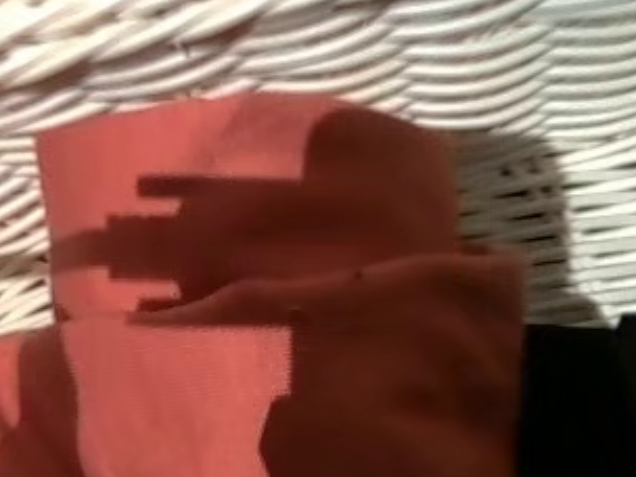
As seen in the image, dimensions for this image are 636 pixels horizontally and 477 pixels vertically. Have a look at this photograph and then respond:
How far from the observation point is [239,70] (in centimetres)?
13.7

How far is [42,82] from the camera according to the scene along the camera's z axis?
0.131 meters

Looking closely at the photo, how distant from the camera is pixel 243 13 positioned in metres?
0.127

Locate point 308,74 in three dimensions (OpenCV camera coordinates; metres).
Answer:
(-0.002, -0.028, 0.140)

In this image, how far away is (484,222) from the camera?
0.568 ft

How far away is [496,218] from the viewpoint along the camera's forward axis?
17.3 cm

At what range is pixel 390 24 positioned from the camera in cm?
13.5

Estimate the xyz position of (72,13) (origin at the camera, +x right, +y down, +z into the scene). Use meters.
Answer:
(-0.038, -0.035, 0.125)

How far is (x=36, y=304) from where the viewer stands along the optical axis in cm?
16.6

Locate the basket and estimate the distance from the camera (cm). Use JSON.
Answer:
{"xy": [143, 21], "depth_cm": 12.7}

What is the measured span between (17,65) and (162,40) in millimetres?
24

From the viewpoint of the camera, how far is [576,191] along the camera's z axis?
0.171 m
